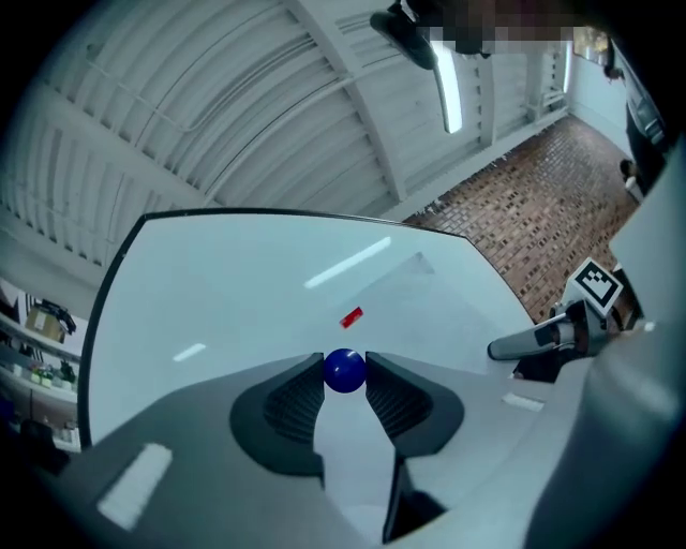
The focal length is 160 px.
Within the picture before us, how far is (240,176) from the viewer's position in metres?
1.088

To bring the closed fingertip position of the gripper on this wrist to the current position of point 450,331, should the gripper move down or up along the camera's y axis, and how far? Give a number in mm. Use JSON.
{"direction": "down", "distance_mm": 45}

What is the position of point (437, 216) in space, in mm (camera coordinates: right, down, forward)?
(974, -589, 1469)

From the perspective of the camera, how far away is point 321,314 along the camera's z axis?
18.1 cm

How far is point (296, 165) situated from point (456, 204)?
1.607m

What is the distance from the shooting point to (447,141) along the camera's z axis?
55.40 inches

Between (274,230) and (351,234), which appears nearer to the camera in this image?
(274,230)

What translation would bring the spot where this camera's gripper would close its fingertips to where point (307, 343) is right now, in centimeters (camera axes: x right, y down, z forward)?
(-4.4, 1.8, 4.3)

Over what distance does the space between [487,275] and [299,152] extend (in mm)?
1505

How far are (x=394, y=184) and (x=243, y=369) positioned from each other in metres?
1.876

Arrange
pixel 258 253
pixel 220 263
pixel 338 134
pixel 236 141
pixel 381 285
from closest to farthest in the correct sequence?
pixel 220 263 < pixel 258 253 < pixel 381 285 < pixel 236 141 < pixel 338 134

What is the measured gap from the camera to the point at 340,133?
1119mm

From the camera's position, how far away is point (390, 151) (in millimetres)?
1215

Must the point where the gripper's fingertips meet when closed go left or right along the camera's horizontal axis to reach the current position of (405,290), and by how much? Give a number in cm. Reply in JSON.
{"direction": "right", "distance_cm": 9.8}

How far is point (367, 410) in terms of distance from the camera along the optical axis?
12.7 centimetres

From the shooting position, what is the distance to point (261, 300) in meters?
0.165

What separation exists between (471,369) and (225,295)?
0.359 meters

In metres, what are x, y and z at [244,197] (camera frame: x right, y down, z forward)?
(-0.880, -0.679, 1.244)

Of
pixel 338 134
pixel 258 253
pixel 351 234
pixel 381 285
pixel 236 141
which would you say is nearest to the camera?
pixel 258 253

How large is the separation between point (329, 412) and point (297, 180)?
1.606 m

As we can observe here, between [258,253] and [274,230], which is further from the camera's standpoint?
[274,230]

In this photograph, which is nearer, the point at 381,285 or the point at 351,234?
the point at 381,285

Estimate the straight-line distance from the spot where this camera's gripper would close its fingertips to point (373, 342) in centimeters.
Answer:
7.9

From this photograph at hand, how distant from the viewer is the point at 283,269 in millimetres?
204

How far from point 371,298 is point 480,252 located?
80.3cm

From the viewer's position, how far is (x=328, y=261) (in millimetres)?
243

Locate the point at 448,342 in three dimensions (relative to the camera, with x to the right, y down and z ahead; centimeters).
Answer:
(16.5, 10.9, 21.5)
